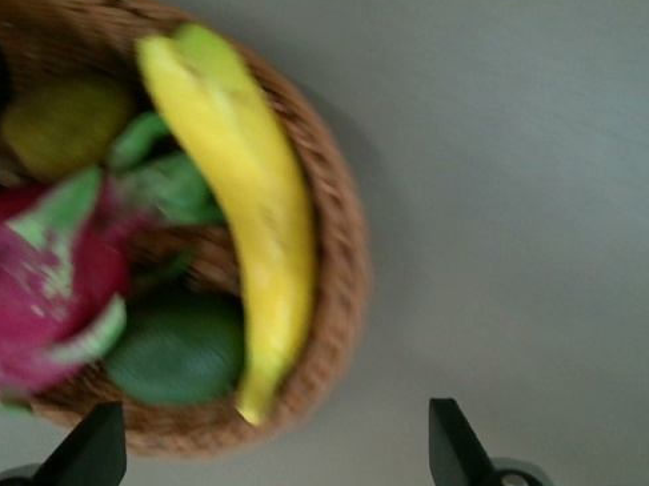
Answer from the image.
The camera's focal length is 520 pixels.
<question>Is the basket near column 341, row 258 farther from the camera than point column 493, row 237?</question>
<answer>No</answer>
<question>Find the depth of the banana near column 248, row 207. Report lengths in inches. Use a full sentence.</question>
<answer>From where the picture was taken, the banana near column 248, row 207 is about 9.3 in away.</answer>
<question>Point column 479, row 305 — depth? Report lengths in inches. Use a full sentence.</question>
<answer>Along the camera's viewing axis, point column 479, row 305 is 12.7 in out.</answer>
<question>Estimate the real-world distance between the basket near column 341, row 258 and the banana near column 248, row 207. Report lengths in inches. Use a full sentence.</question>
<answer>The banana near column 248, row 207 lies at a distance from the basket near column 341, row 258 of about 2.0 in.</answer>
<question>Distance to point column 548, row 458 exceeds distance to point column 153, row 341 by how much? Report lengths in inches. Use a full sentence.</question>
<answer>Along the optical axis, point column 548, row 458 is offset behind point column 153, row 341 by 3.2 in.</answer>
